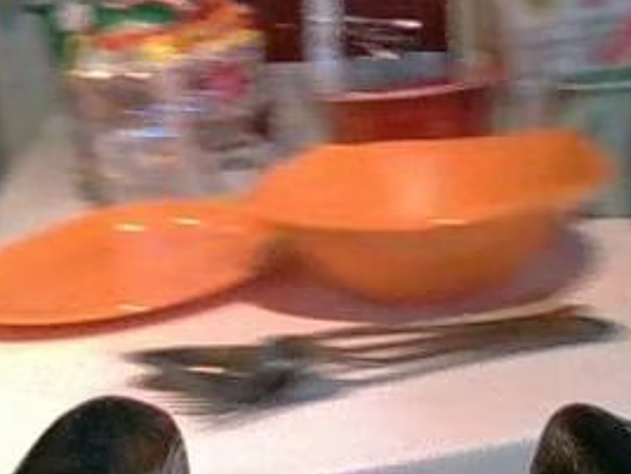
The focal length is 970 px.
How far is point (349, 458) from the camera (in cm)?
34.4
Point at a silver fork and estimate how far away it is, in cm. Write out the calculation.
Location: (215, 380)
Endpoints: (150, 386), (613, 333)
Size in the image = sqrt((613 - 150)**2 + (386 - 333)**2) = 466 px
True size ~ 20.2 cm
Depth = focal length * true size / size in the image = 970 * 20.2 / 466 = 42.0 cm
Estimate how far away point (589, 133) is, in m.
0.549
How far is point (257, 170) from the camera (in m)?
0.719
